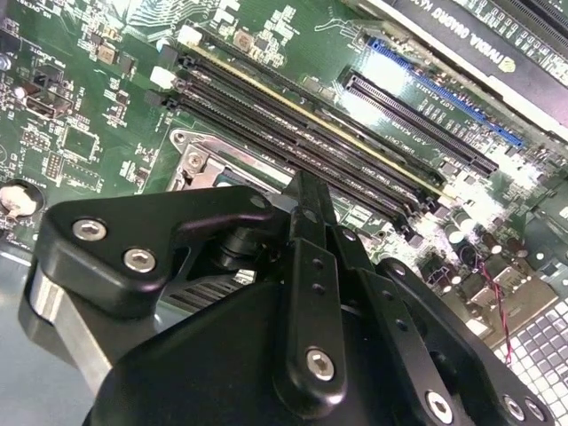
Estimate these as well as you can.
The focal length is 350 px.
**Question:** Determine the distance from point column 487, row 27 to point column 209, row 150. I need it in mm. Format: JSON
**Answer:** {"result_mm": 131}

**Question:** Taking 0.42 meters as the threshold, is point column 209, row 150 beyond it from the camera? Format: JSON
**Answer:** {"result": false}

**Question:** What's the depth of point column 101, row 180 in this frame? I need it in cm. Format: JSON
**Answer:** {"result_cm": 19.7}

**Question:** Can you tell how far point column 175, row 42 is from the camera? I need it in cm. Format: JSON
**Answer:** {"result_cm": 15.5}

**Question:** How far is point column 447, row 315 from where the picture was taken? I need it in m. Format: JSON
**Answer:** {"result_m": 0.103}

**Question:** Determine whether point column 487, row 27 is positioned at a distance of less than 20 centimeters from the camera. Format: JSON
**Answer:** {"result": true}

